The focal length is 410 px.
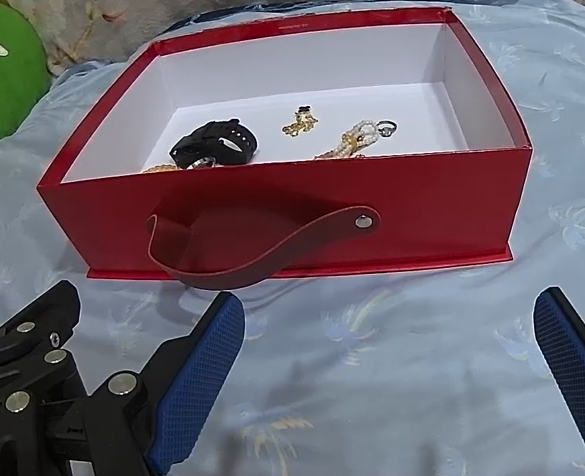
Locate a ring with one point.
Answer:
[388, 131]

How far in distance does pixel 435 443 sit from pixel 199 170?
0.629 feet

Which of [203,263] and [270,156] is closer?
[203,263]

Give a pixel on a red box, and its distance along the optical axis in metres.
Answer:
[442,193], 0.221 metres

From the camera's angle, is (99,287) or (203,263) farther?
(99,287)

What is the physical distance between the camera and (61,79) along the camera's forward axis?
63.7 cm

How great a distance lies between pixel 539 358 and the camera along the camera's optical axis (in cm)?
20.3

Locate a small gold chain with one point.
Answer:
[301, 123]

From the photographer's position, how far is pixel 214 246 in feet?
0.895

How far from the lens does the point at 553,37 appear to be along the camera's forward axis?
401 millimetres

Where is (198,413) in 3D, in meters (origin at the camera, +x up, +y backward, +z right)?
(-0.038, -0.084, -0.022)

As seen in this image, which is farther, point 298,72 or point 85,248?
point 298,72

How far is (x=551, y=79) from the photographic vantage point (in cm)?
37.4

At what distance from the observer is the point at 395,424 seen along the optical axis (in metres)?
0.202

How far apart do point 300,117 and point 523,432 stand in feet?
1.121

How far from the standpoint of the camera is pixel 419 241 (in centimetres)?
25.3

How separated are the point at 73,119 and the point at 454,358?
0.554m

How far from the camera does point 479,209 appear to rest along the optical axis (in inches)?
8.98

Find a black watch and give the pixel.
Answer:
(217, 143)

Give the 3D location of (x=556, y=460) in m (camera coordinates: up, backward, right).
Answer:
(-0.122, -0.161, 0.125)

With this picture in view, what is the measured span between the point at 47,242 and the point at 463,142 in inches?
16.02
